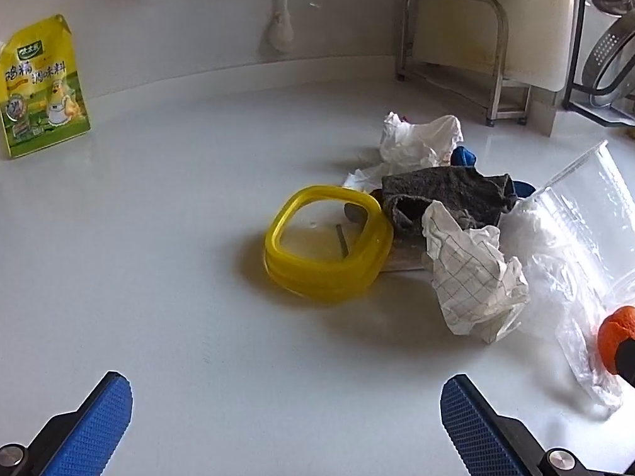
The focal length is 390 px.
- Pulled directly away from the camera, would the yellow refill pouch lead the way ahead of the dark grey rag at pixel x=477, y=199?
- yes
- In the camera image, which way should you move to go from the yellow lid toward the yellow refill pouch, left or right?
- left
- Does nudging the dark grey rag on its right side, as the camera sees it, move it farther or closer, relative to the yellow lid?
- closer
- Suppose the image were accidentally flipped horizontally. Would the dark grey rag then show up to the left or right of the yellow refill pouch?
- left
